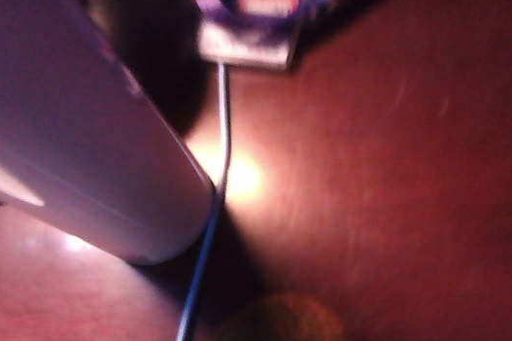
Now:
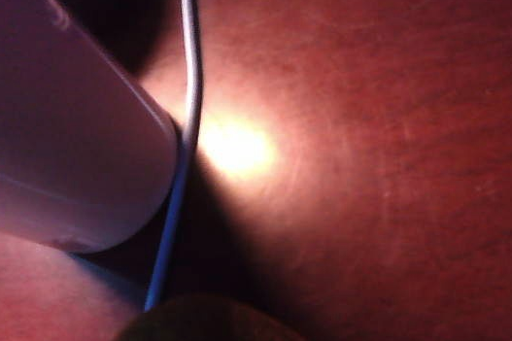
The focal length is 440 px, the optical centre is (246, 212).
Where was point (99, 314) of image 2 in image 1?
[151, 307]
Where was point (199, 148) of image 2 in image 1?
[227, 199]
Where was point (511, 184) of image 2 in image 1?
[428, 238]
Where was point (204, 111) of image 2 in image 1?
[231, 172]
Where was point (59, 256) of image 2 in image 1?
[123, 265]
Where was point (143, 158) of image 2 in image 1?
[194, 203]
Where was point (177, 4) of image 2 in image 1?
[216, 93]
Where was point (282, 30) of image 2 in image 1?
[289, 122]
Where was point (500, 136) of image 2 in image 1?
[424, 208]
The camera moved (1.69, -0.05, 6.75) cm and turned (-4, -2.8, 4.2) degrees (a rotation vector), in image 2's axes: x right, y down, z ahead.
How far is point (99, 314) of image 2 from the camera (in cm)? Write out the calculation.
In image 1: (151, 307)
Lens distortion: small
Corrected for the turn = (151, 307) rotated by (4, 2.8, -4.2) degrees = (180, 280)
Disparity in x = 180 - 99 = 81 px
Pixels from centre = 180 - 246 = -66 px
Depth = (focal length * move right - pixels from centre * move ahead) / disparity = (440 * 1.69 - (-66) * 6.75) / 81 = (743.6 - (-445.5)) / 81 = 1189.1 / 81 = 14.7 cm
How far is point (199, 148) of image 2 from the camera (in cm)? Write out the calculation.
In image 1: (227, 199)
Lens distortion: small
Corrected for the turn = (227, 199) rotated by (4, 2.8, -4.2) degrees = (246, 169)
Disparity in x = 246 - 199 = 47 px
Pixels from centre = 246 - 246 = 0 px
Depth = (focal length * move right - pixels from centre * move ahead) / disparity = (440 * 1.69 - 0 * 6.75) / 47 = (743.6 - 0) / 47 = 743.6 / 47 = 15.8 cm
